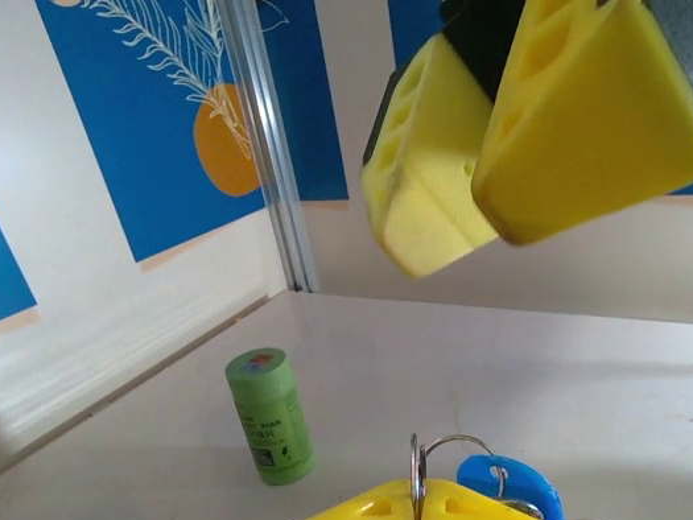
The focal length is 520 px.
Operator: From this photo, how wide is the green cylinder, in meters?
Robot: 0.047m
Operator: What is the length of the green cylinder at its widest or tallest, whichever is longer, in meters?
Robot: 0.113m
